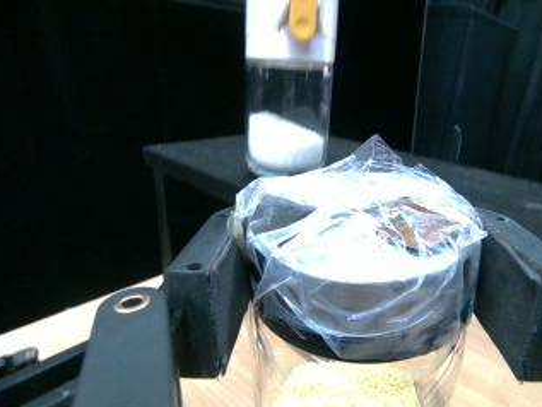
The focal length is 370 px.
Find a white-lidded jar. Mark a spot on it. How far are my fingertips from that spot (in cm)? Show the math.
Where the fingertips would meet: pixel (353, 233), depth ~ 11.2 cm
White-lidded jar: pixel (291, 24), depth ~ 21.0 cm
Ahead = object depth - fingertip depth = 21.0 - 11.2 = 9.8 cm
Right of the fingertips ~ -2.7 cm
Down from the fingertips ~ -11.1 cm
Straight-line distance = sqrt(ahead**2 + right**2 + down**2) = sqrt(9.8**2 + (-2.7)**2 + (-11.1)**2) = 15.1 cm
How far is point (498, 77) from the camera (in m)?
1.759
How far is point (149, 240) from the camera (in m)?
1.206
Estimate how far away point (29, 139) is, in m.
0.903
